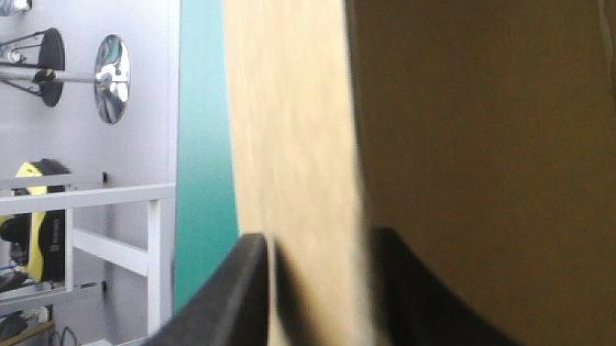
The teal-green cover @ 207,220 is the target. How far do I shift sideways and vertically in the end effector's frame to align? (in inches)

3.8 in left; 7.4 in down.

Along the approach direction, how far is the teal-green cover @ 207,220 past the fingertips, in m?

0.344 m.

